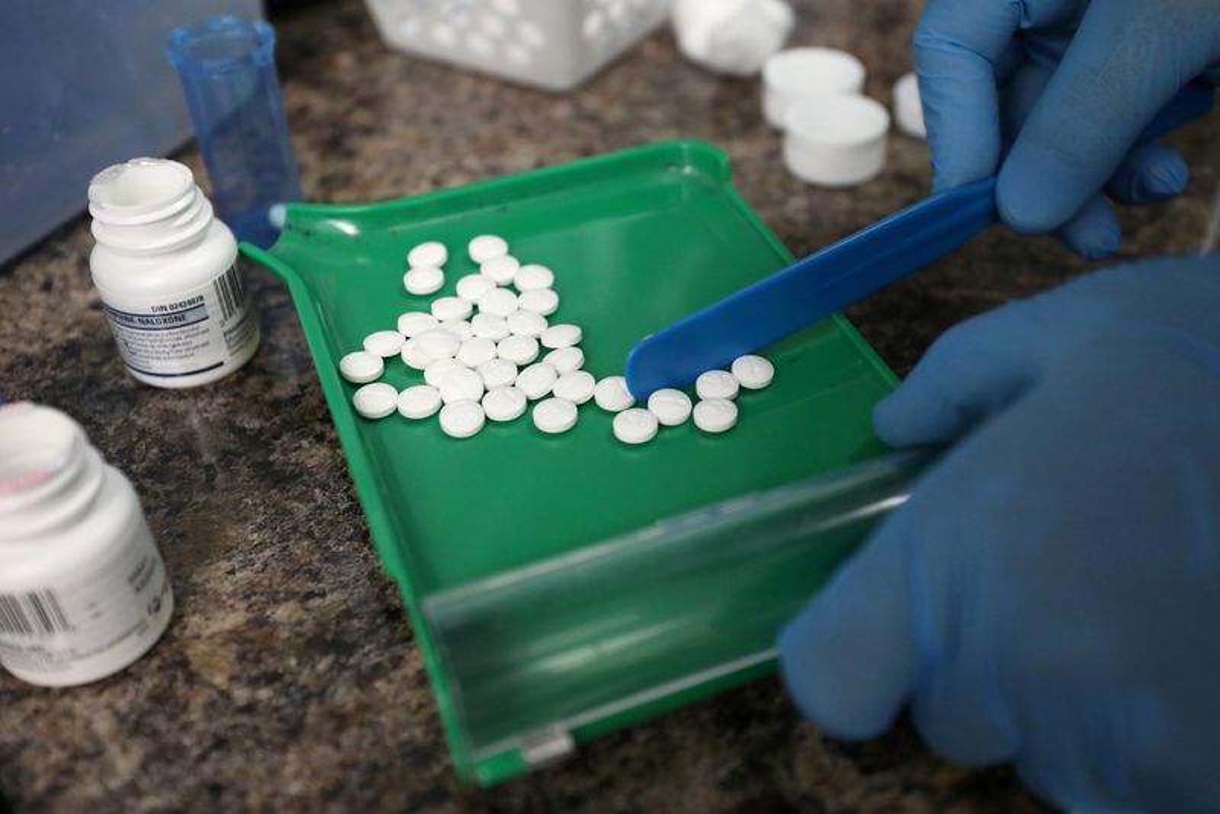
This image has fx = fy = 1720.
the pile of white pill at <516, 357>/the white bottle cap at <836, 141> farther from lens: The white bottle cap
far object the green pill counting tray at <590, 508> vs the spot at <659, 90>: The spot at <659, 90>
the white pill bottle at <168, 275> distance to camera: 44cm
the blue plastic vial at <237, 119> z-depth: 52cm
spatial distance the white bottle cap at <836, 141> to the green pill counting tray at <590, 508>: 18cm
